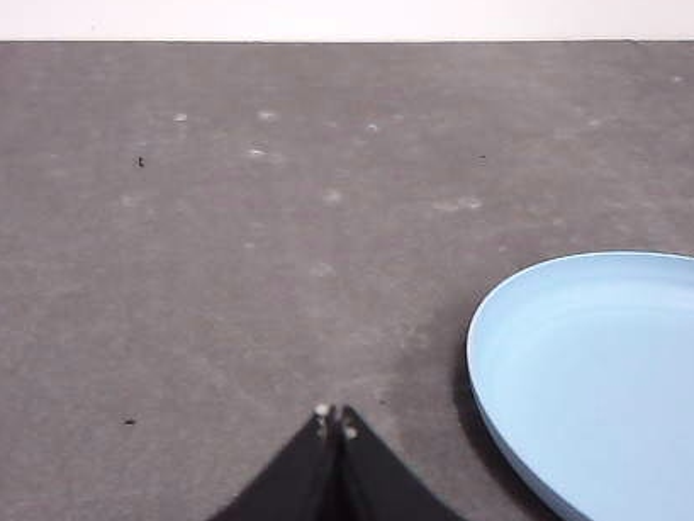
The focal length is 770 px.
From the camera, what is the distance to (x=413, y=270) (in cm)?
41.4

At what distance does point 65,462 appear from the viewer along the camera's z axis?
27.9 centimetres

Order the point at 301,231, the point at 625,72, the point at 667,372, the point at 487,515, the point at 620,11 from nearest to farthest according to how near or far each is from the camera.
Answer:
the point at 487,515 → the point at 667,372 → the point at 301,231 → the point at 625,72 → the point at 620,11

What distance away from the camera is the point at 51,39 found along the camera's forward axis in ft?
2.389

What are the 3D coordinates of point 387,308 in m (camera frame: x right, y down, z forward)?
(0.020, 0.024, 0.381)

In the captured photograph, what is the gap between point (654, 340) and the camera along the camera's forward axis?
36.1 centimetres

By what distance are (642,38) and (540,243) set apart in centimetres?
51.4

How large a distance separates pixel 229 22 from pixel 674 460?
1.976ft

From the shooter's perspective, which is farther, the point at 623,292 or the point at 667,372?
the point at 623,292

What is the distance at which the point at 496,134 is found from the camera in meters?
0.593

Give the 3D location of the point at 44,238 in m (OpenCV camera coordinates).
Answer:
(-0.164, -0.012, 0.416)

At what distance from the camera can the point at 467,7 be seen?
2.618 feet

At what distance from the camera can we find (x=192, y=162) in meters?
0.515

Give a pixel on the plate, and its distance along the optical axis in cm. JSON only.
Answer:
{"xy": [688, 421], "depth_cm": 31.5}

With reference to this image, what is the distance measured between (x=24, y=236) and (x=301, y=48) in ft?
1.359

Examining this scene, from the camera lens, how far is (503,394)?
0.313 m

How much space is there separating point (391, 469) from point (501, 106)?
22.83 inches

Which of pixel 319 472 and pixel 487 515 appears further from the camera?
pixel 487 515
